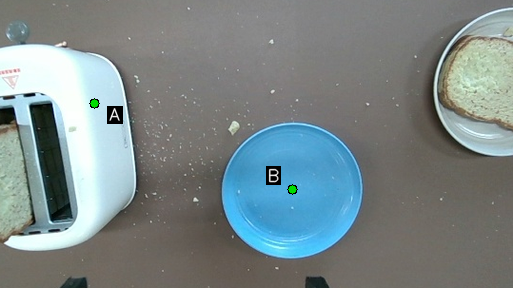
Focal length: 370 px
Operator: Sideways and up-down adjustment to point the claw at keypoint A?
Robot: 129 mm to the left and 87 mm up.
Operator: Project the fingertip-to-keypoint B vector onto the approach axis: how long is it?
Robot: ~377 mm.
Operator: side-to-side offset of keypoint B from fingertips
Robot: 115 mm to the right.
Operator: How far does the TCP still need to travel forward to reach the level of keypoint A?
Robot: ~248 mm.
